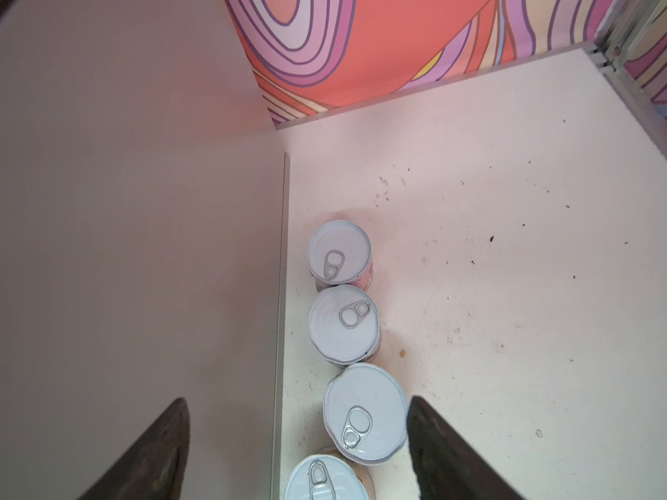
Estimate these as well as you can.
The fingertips would draw even with the standing cans @ (342, 323) after a forward move of 16.5cm.
Measured left/right from the fingertips, the standing cans @ (342, 323) sit 5.3cm to the right.
